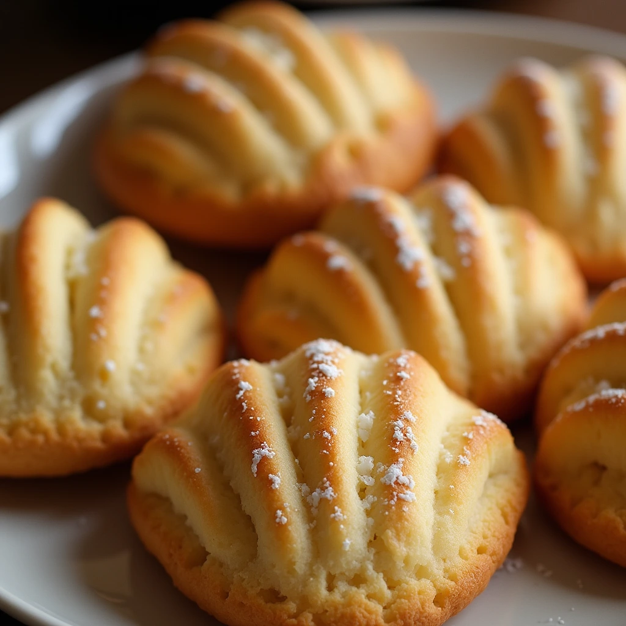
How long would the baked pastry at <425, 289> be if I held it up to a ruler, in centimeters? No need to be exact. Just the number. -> 6
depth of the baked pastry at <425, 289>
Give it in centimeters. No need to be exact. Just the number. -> 26
